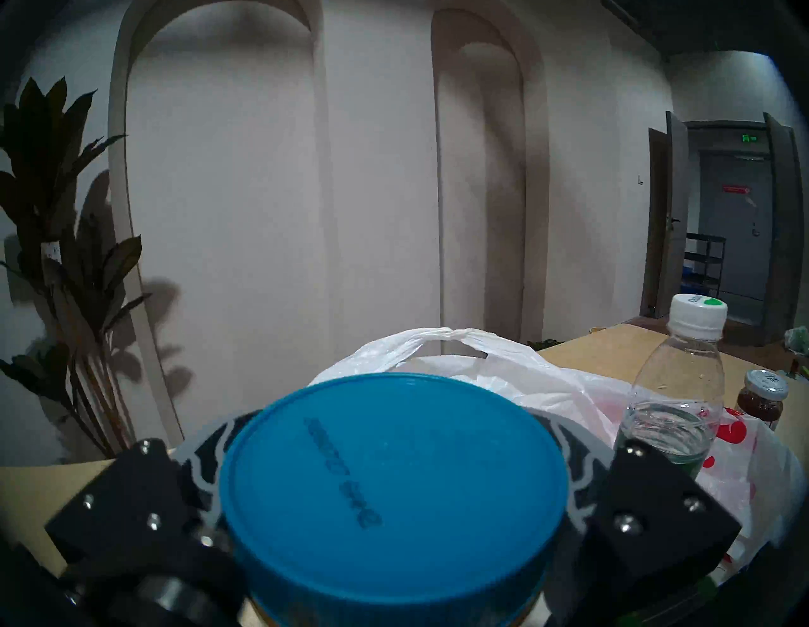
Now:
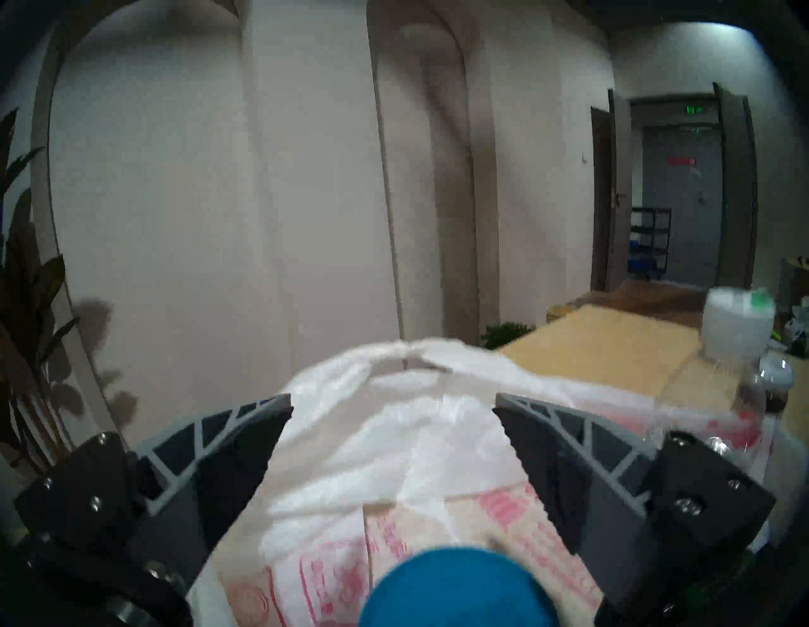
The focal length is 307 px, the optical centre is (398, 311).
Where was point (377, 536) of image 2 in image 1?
hidden
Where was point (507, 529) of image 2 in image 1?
hidden
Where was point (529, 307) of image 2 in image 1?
[572, 326]
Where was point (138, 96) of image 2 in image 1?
[215, 96]
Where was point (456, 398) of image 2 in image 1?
[487, 378]
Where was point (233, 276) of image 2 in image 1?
[292, 270]
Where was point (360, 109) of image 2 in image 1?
[420, 122]
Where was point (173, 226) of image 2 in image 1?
[242, 220]
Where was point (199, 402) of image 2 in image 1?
[247, 382]
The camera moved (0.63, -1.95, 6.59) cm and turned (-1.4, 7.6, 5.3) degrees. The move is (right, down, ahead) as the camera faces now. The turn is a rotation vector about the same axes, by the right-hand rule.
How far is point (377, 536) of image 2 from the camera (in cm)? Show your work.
In image 1: hidden, so can't triangulate
Estimated depth ≈ 20.7 cm
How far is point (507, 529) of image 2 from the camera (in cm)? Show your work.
In image 1: hidden, so can't triangulate
Estimated depth ≈ 20.5 cm
